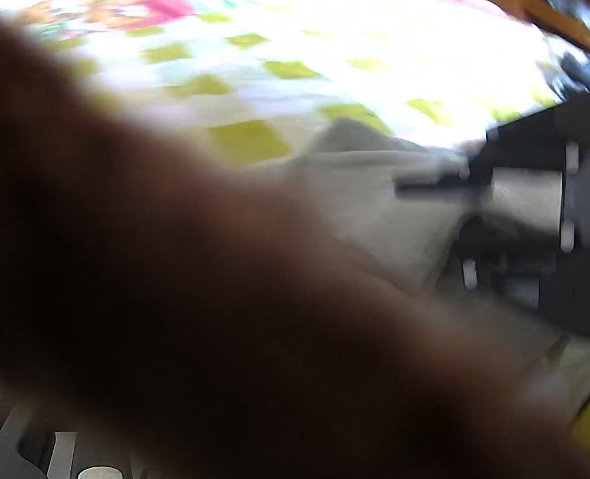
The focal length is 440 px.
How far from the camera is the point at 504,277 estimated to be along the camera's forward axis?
7.38 inches

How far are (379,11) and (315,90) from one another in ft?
1.296

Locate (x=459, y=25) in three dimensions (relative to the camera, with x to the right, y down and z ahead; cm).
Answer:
(31.7, -39.1, 70.6)

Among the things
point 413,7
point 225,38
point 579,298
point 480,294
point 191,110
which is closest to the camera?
point 579,298

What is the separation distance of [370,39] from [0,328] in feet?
2.037

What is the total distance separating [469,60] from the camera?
579 millimetres

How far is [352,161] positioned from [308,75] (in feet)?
0.789

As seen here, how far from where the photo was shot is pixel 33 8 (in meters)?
0.623

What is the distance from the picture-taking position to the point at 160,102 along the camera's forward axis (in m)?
0.375

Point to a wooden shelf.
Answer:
(580, 10)

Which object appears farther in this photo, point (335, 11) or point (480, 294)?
point (335, 11)

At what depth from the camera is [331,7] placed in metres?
0.683

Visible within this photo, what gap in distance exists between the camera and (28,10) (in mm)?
615

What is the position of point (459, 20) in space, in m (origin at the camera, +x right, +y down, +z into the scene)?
(0.338, -0.426, 0.749)

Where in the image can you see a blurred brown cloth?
[171, 262]

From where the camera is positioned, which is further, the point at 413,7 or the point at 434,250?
the point at 413,7

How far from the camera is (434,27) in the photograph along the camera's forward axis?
656 millimetres

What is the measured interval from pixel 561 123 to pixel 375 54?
0.397 m

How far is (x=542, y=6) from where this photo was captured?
4.292 feet
